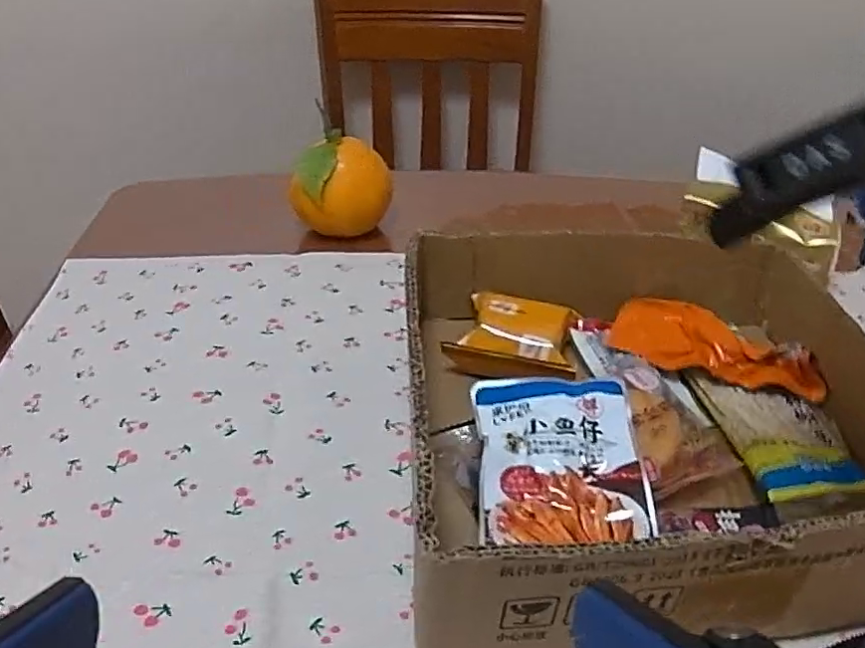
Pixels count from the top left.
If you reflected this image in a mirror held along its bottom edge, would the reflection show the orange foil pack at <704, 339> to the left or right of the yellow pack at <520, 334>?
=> right
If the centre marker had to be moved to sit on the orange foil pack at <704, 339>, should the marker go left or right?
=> right
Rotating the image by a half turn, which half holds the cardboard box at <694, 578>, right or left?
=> left
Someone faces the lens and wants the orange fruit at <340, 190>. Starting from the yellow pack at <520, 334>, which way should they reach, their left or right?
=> right
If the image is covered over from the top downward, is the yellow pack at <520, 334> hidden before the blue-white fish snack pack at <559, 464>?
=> yes
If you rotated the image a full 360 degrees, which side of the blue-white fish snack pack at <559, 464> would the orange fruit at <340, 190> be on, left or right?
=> left
